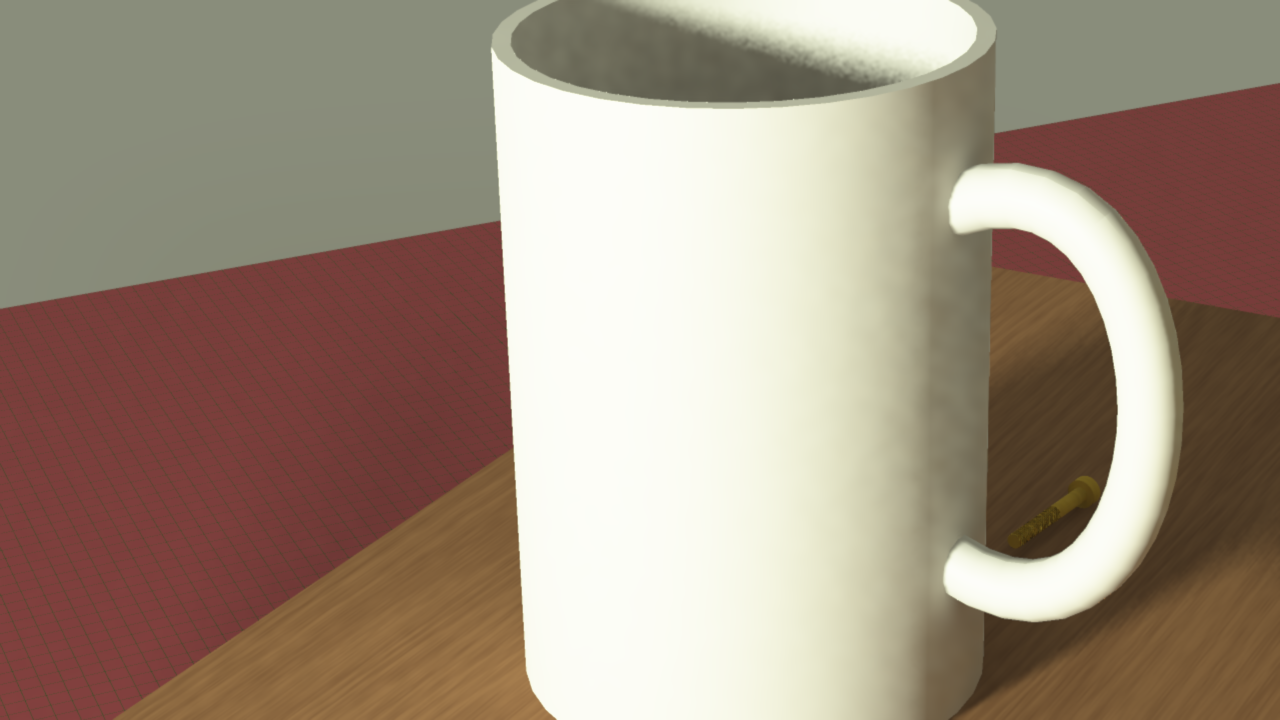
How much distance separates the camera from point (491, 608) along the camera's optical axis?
484 millimetres

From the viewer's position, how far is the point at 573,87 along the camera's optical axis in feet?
1.304

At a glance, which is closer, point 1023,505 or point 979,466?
point 979,466

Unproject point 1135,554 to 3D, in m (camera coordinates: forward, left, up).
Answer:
(0.411, -0.076, -0.030)

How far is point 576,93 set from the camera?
15.54 inches

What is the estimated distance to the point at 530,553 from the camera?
443 millimetres

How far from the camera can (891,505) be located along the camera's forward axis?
0.417 meters

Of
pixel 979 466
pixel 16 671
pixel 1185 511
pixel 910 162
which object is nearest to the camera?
pixel 910 162

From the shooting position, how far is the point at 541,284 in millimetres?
414

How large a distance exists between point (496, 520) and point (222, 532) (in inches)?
145.65

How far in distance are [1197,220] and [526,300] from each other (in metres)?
4.990

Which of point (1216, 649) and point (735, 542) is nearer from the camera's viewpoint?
point (735, 542)

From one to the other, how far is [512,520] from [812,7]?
12.2cm

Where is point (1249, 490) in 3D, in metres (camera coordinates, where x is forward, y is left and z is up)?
(0.518, -0.118, -0.025)

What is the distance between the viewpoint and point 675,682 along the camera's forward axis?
1.396 ft

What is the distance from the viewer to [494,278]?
201.24 inches

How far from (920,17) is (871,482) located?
0.082 metres
